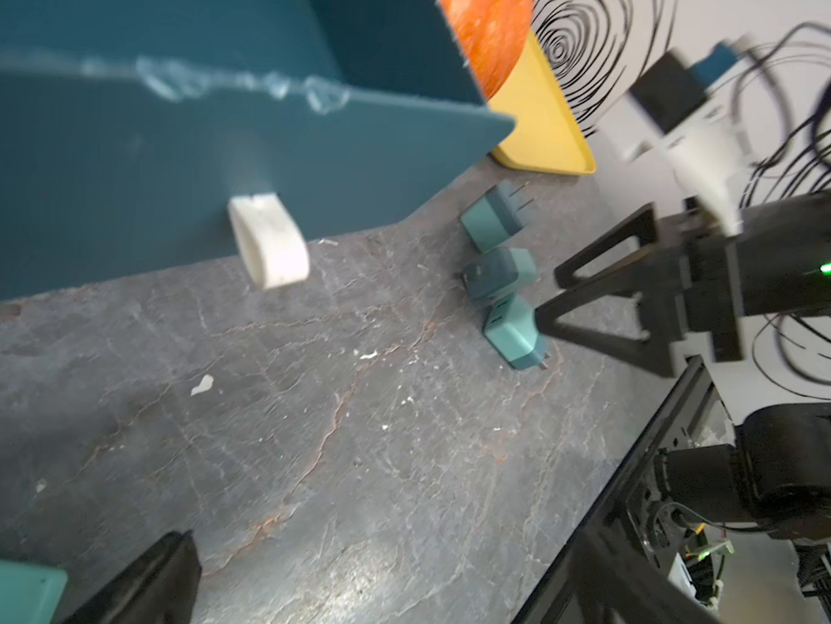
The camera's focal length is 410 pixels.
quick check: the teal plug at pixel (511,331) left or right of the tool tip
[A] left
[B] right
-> B
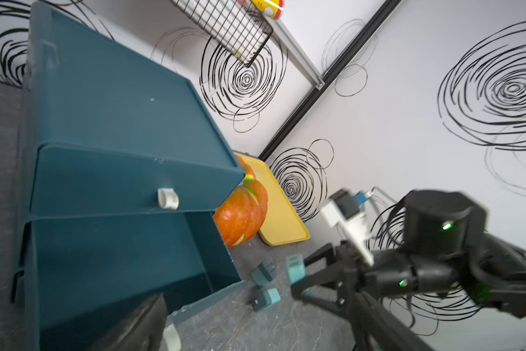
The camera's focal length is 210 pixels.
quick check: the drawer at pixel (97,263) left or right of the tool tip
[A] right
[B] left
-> B
